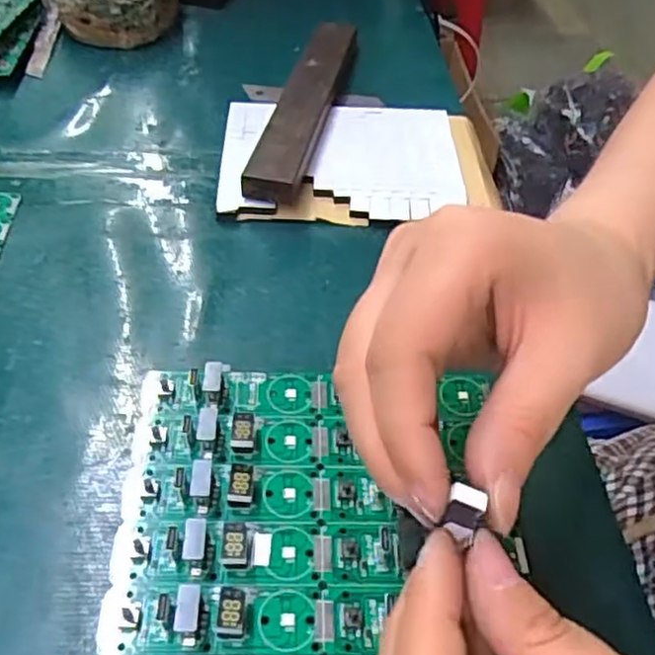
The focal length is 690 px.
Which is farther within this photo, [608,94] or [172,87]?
[608,94]

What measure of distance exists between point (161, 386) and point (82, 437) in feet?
0.16

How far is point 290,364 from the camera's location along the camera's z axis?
12.70 inches

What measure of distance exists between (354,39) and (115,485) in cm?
37.3

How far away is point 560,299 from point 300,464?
0.12 m

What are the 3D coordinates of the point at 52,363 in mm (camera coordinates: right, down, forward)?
(-125, 16, 313)

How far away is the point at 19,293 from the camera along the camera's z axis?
33.8 cm

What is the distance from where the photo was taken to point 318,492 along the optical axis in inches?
9.77

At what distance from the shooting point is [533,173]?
3.824 feet

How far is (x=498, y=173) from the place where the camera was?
1.17m

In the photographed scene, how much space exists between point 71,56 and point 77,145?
11.2cm

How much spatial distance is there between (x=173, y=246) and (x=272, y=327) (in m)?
0.08

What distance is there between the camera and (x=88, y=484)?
0.906 feet

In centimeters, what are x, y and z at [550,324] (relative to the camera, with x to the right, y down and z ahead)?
(5.9, -0.1, 18.5)

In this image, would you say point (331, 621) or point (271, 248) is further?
point (271, 248)

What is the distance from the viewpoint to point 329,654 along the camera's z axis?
214mm

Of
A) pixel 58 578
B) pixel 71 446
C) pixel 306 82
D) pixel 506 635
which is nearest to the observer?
pixel 506 635

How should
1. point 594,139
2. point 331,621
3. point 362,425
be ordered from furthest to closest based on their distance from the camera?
point 594,139, point 331,621, point 362,425

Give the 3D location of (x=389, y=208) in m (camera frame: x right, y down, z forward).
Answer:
(0.035, -0.067, 0.389)

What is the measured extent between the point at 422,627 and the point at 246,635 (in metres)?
0.09

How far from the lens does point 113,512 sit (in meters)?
0.27

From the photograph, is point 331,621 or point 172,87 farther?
point 172,87

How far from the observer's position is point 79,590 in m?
0.25
